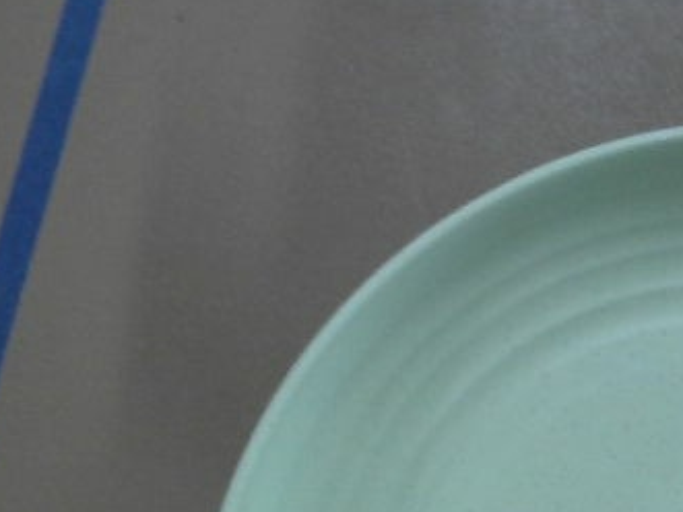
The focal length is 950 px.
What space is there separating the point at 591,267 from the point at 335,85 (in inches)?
2.97

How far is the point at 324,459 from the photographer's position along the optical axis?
0.207 m

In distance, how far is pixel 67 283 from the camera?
9.18 inches

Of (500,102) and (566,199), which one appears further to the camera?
(500,102)

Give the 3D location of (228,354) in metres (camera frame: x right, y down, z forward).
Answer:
(-0.027, 0.024, 0.228)

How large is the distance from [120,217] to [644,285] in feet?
0.411

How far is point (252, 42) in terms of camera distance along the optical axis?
0.237 metres

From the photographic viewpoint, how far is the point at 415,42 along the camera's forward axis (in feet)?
0.766

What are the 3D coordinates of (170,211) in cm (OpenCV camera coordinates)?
(-4.1, -1.1, 23.3)

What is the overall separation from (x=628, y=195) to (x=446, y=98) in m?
0.051

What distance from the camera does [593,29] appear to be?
0.230 m

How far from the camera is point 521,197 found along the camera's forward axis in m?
0.203

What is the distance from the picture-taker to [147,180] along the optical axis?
235mm

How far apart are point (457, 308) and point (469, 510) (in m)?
0.047

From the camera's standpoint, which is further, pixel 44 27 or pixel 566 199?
pixel 44 27

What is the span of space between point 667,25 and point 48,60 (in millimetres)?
151

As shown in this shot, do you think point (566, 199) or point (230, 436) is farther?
point (230, 436)

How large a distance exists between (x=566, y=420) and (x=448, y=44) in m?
0.094

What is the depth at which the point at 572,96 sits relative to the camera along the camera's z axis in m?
0.228

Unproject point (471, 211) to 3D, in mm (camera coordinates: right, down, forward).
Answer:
(28, -9, 202)

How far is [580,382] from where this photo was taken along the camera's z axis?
0.215 metres
